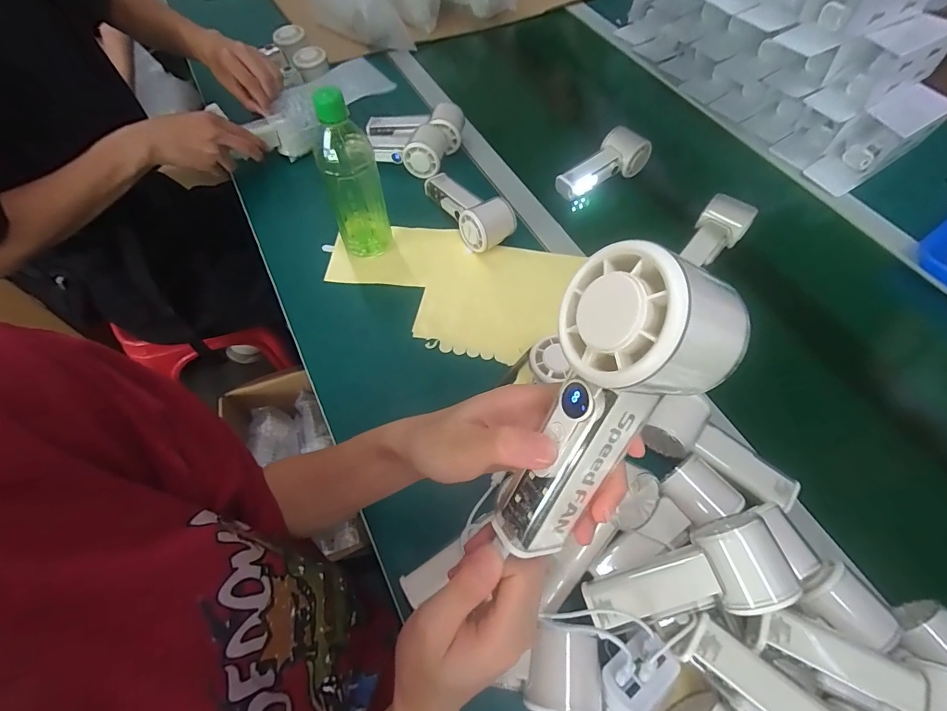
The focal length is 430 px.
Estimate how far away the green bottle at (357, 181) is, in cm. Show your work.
Edges: (320, 86), (377, 255)
Physical size ≈ 21.2 cm
Size in the image = √((377 - 320)² + (255 - 86)²) = 178 px
Distance = focal length × physical size / size in the image = 430 × 21.2 / 178 = 51.2 cm
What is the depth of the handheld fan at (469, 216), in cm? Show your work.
Edges: (441, 173), (496, 245)
Physical size ≈ 12.8 cm
Size in the image = √((496 - 441)² + (245 - 173)²) = 91 px
Distance = focal length × physical size / size in the image = 430 × 12.8 / 91 = 60.5 cm
